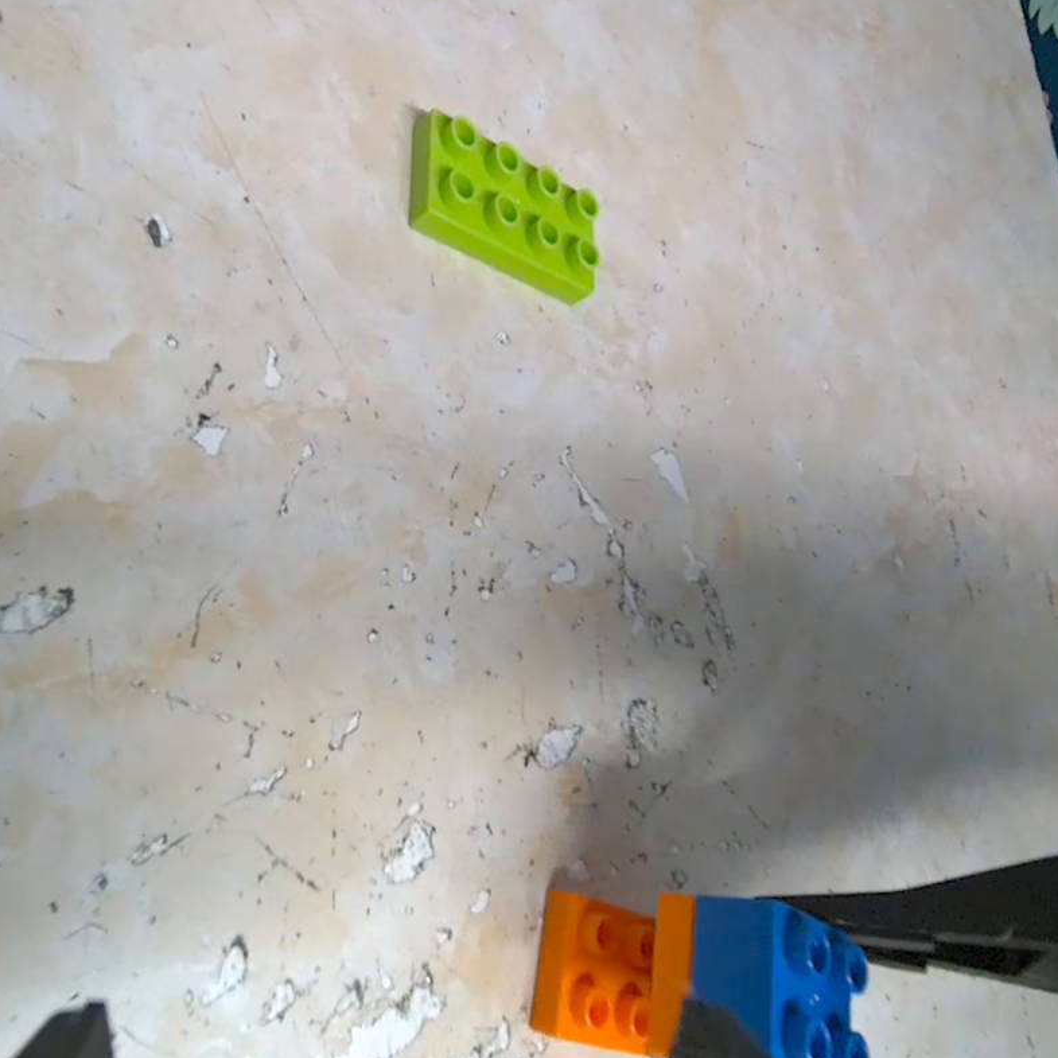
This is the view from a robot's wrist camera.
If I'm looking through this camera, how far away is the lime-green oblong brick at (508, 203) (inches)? about 10.2 inches
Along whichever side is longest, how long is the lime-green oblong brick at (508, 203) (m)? about 0.067 meters
